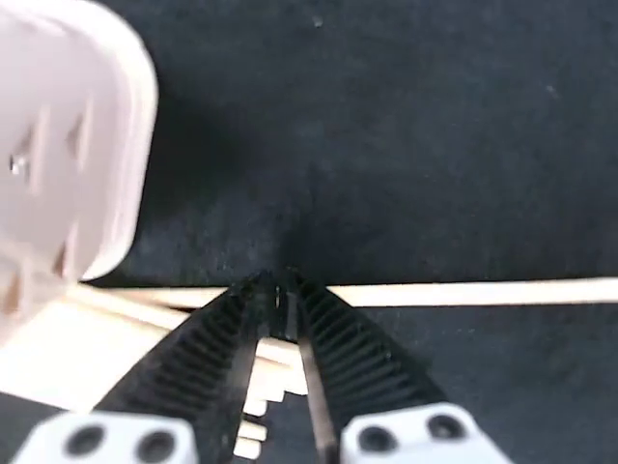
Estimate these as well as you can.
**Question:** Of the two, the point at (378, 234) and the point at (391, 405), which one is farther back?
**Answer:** point at (378, 234)

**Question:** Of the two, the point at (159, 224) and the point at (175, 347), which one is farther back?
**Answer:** point at (159, 224)

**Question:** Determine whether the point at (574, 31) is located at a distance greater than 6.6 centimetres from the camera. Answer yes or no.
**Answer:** yes

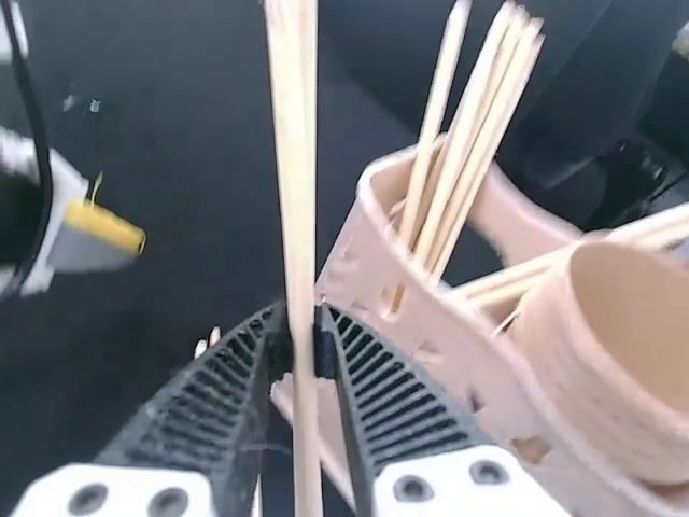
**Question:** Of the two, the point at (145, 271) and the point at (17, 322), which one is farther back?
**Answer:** point at (145, 271)

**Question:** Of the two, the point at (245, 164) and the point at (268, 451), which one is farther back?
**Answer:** point at (245, 164)

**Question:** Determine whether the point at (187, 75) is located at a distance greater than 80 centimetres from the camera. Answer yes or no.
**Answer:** no

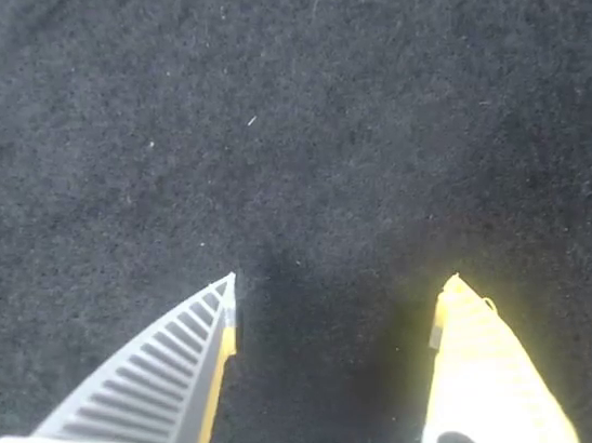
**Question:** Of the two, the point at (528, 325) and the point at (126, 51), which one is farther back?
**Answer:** point at (528, 325)

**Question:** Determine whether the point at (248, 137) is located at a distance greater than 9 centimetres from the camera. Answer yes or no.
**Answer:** yes

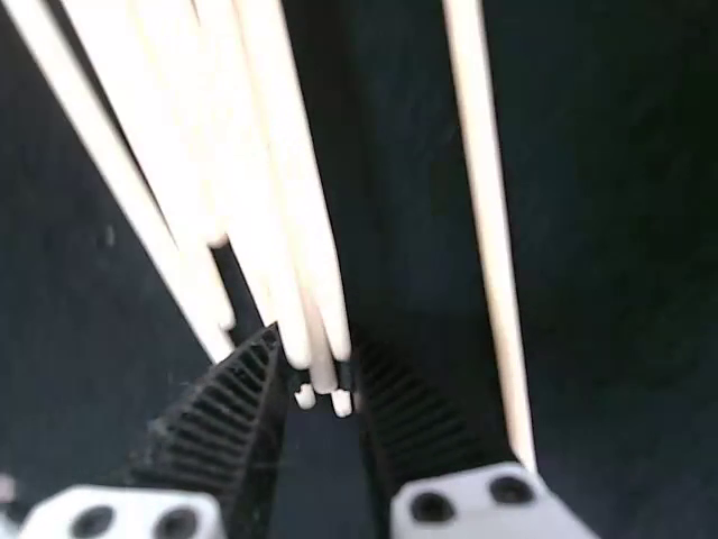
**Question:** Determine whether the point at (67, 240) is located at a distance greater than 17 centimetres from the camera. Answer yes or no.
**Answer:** no

